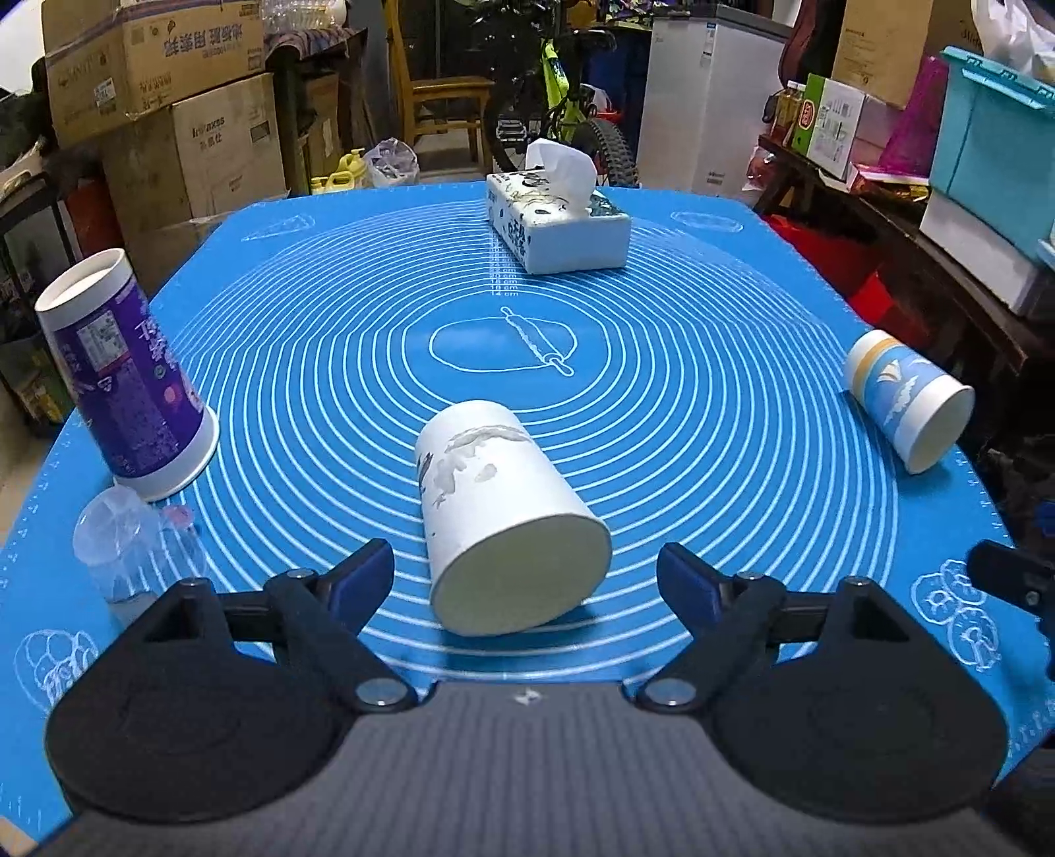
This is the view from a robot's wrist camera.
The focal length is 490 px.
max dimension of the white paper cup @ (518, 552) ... 8.5 centimetres
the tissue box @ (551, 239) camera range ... 35.2 centimetres
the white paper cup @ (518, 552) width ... 5.4 centimetres
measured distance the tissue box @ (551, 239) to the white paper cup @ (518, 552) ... 27.4 centimetres
